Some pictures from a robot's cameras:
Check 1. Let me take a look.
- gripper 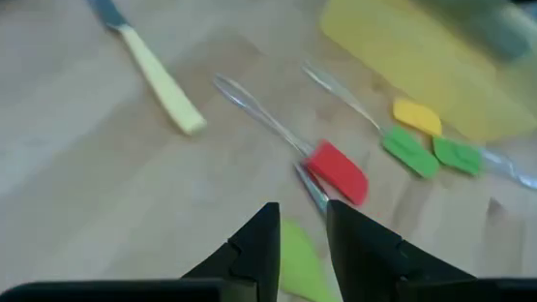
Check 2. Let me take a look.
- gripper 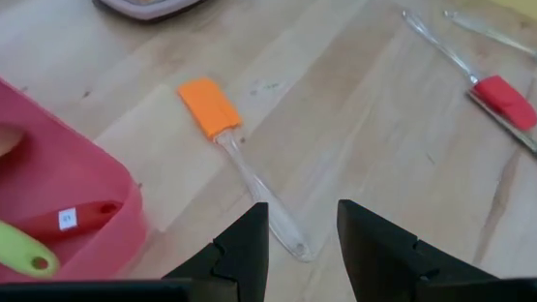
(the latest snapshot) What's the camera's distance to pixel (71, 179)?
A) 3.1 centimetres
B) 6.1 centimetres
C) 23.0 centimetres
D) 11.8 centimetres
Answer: C
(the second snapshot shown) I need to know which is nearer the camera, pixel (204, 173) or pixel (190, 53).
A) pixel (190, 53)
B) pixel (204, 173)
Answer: B
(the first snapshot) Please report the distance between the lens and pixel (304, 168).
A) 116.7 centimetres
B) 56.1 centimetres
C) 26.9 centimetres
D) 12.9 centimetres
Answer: C
